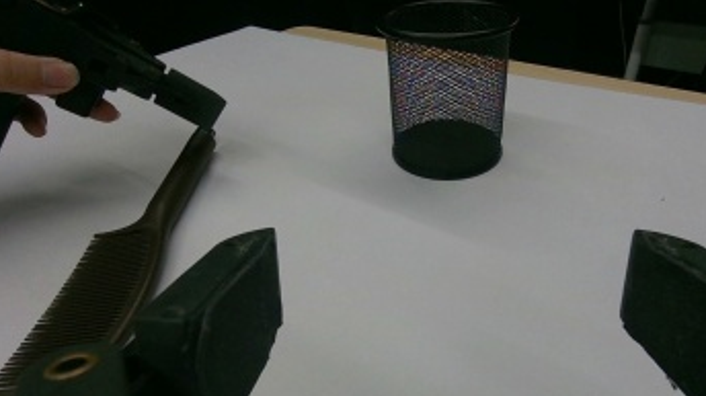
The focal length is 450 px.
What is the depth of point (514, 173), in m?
0.314
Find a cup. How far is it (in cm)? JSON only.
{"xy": [446, 35], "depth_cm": 24.6}
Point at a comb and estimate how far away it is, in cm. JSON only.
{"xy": [105, 292], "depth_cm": 22.8}
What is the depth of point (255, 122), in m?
0.394
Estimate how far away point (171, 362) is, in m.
0.064
